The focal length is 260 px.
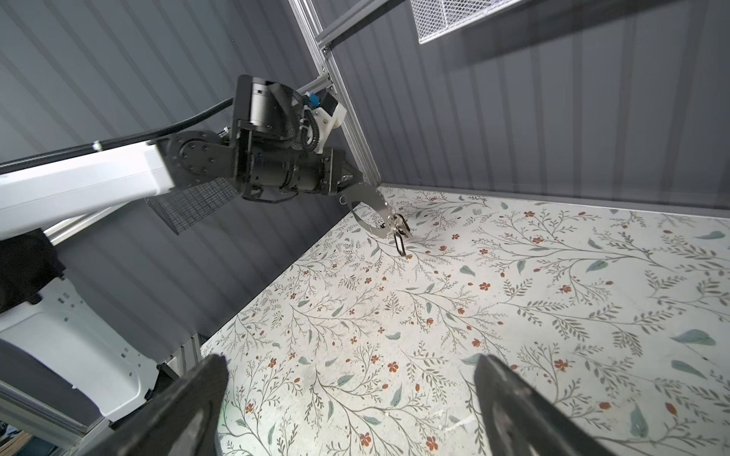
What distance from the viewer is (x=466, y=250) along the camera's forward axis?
518 millimetres

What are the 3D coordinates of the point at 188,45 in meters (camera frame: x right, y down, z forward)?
(-0.389, -0.396, 0.608)

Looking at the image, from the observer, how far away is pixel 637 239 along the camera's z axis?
38.9 centimetres

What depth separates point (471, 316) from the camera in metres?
0.409

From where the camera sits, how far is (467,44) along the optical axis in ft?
1.659

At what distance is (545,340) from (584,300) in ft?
0.269

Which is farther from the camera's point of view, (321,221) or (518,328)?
(321,221)

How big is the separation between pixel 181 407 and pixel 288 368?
47.5cm

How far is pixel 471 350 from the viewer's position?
37.1cm

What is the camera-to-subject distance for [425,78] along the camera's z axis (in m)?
0.613

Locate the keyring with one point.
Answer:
[368,203]

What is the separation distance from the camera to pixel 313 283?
65.8cm

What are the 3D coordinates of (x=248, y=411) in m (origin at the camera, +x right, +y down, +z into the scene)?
(-0.184, 0.316, 0.456)

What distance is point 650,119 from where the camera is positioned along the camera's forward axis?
1.269ft

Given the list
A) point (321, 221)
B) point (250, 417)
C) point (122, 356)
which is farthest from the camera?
point (321, 221)

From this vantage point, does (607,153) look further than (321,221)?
No

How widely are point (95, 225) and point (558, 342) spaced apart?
875 mm

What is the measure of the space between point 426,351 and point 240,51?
785mm
